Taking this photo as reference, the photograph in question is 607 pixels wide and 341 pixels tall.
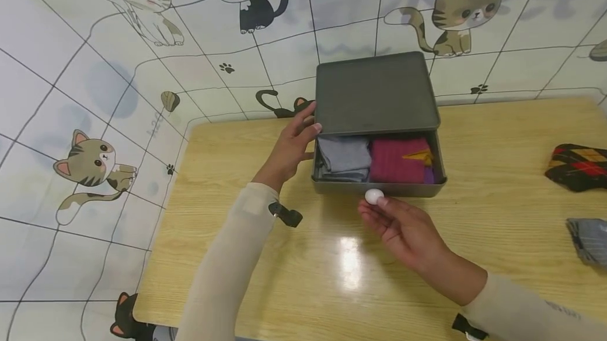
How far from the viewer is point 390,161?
1.546 feet

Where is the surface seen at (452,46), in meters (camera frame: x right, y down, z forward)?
(0.300, -0.281, 0.600)

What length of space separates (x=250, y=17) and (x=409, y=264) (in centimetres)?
53.8

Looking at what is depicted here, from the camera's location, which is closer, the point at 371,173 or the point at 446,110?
the point at 371,173

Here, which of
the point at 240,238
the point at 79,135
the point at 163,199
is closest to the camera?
the point at 240,238

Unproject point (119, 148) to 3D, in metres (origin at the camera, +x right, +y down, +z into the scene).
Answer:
(-0.385, -0.052, 0.544)

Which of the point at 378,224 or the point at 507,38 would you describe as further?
the point at 507,38

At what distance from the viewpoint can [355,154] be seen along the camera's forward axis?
0.496 metres

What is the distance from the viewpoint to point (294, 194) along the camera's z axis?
2.143 ft

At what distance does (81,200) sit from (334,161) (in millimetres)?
460

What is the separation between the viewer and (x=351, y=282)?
1.820 ft

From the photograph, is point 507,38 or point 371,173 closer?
point 371,173

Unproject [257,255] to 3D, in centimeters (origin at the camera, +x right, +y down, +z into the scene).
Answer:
(-7.2, 14.7, 42.5)

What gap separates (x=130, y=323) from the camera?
544 mm

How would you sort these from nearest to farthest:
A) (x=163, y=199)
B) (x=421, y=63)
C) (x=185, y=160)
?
(x=421, y=63), (x=163, y=199), (x=185, y=160)

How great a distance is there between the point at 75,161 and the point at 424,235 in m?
0.585

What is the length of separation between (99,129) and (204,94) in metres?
0.283

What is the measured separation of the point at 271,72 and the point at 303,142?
262mm

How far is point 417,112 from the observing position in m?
0.484

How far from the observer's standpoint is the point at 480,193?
2.001ft

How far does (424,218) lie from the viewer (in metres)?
0.437

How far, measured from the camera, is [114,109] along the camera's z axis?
0.529 m

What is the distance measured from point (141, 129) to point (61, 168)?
208 mm
